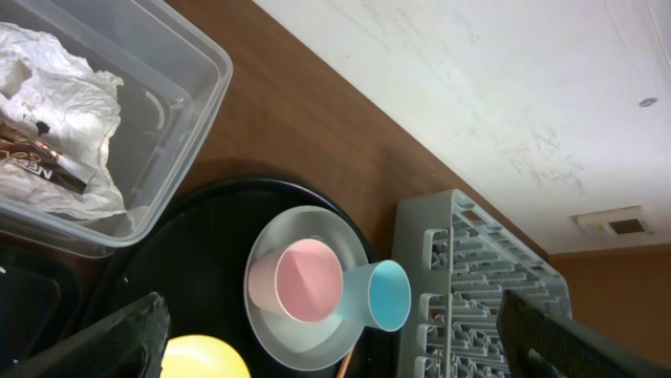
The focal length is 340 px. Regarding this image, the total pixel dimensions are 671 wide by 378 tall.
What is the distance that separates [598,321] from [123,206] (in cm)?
114.6

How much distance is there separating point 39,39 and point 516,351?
1.155ft

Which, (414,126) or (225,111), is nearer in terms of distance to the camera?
(225,111)

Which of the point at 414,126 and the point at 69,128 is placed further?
the point at 414,126

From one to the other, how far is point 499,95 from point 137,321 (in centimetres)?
59.3

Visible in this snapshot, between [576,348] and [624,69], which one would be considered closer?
[576,348]

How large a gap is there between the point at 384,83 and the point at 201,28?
0.966 ft

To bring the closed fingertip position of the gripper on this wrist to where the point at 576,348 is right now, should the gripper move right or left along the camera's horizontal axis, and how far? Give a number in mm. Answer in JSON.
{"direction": "right", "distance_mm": 48}

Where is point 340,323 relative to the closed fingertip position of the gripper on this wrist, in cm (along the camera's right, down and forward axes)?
(0.7, 13.8, 34.0)

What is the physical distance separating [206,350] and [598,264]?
3.657 feet

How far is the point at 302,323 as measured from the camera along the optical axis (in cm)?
40.4

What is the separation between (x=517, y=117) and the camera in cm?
58.3

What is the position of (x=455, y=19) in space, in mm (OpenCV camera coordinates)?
(160, -227, 451)

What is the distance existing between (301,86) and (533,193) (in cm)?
59.8

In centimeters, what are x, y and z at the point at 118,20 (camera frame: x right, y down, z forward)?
(-19.4, -15.1, 30.1)

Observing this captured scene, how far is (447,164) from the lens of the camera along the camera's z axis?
2.431 feet

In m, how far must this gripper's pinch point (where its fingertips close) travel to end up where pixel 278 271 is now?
0.241

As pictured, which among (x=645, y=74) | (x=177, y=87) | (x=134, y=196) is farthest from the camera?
(x=645, y=74)

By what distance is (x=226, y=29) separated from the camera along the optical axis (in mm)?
439

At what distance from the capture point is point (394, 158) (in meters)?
0.623

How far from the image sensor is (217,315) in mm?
344

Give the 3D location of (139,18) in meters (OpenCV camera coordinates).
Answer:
(-0.167, -0.146, 0.288)

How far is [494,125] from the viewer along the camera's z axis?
0.611m

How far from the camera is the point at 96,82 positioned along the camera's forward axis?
0.293 metres

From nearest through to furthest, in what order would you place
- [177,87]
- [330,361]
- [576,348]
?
[576,348], [177,87], [330,361]

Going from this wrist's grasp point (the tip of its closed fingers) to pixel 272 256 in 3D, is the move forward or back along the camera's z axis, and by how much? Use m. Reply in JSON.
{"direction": "forward", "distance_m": 0.254}

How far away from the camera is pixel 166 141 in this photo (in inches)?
13.58
